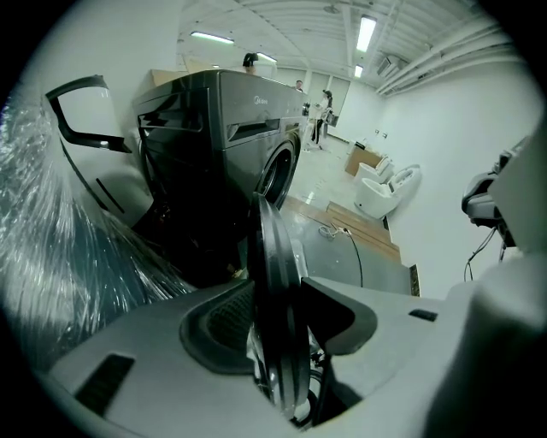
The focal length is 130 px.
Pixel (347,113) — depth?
4021 mm
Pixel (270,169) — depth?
708 mm
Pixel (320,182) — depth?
2148 mm
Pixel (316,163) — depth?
2674 mm
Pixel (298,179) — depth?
2075 mm
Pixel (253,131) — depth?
253 mm
